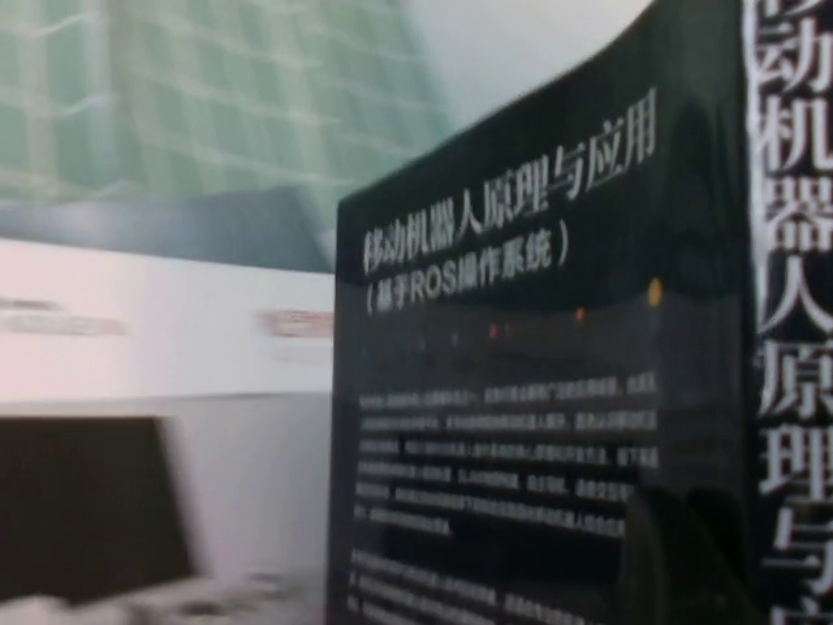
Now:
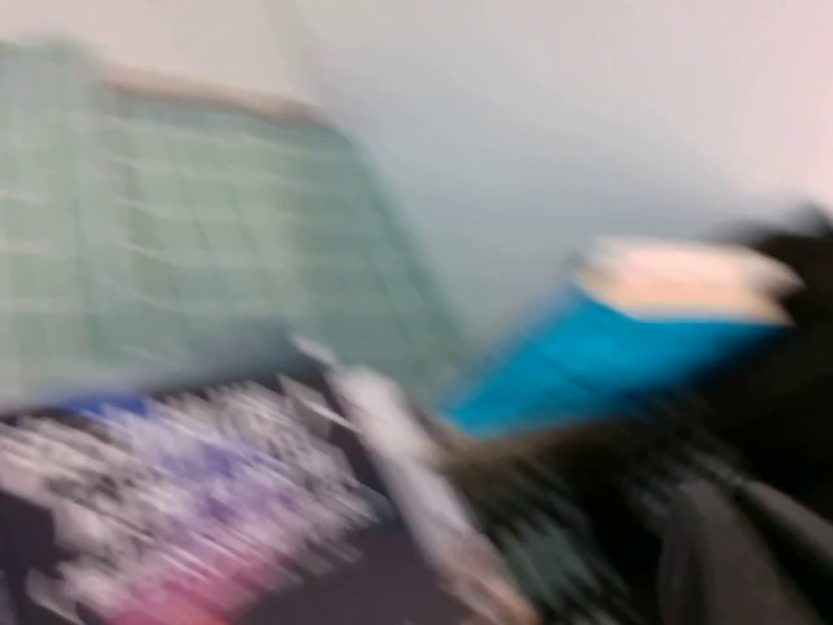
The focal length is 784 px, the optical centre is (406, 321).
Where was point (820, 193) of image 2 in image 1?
out of view
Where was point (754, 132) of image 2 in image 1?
out of view
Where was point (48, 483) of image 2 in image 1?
out of view
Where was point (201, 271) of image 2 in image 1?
[194, 125]
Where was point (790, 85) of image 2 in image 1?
out of view
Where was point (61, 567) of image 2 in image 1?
out of view
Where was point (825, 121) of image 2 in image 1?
out of view
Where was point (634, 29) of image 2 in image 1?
out of view
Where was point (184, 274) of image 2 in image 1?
[173, 122]
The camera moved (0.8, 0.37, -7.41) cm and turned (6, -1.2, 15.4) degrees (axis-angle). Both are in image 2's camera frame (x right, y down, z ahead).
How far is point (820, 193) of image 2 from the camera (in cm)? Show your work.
Same point in image 1: out of view, so can't triangulate
Estimated depth ≈ 52.0 cm
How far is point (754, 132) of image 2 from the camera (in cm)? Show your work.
Same point in image 1: out of view, so can't triangulate
Estimated depth ≈ 54.0 cm
